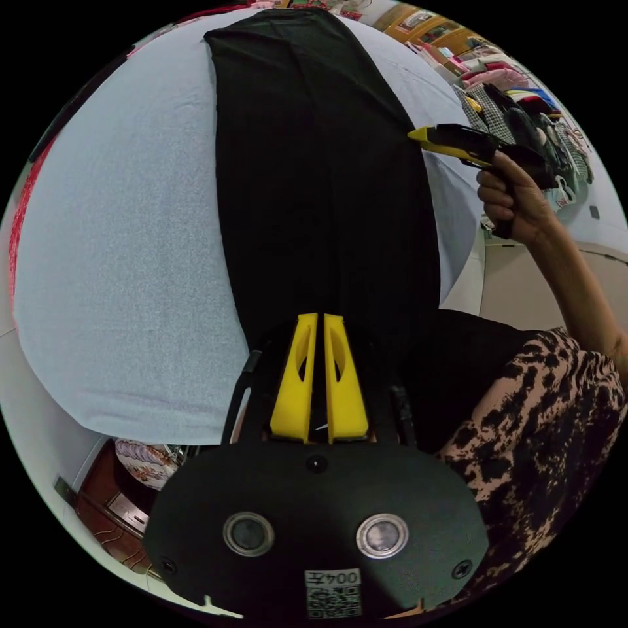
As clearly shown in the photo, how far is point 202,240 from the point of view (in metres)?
0.130

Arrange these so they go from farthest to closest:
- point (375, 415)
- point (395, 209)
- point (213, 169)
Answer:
point (395, 209)
point (213, 169)
point (375, 415)

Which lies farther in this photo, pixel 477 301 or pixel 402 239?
pixel 477 301

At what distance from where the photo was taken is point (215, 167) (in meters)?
0.116

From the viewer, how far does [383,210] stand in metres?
0.161

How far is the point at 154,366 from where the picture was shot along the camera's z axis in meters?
0.138

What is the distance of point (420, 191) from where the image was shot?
0.550ft

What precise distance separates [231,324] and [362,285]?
0.128 m

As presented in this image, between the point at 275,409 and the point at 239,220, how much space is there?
0.143m

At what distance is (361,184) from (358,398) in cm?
18.4

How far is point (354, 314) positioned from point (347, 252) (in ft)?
0.203

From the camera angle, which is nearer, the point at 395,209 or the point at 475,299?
the point at 395,209

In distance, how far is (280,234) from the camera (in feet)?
0.476

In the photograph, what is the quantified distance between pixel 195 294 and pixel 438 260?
270mm

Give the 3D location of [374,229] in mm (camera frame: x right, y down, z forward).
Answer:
(58, -90, 163)

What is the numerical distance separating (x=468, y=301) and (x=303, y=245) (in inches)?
82.41

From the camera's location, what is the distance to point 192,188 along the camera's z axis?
0.376ft

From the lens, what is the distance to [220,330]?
15.2 cm

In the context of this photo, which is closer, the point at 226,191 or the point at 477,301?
the point at 226,191

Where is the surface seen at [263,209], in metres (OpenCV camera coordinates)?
(-0.044, -0.093, 0.135)

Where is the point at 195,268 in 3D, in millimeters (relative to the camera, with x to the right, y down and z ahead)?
(-103, -44, 134)

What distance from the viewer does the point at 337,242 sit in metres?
0.158

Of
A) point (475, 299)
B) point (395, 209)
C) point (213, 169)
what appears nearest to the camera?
point (213, 169)
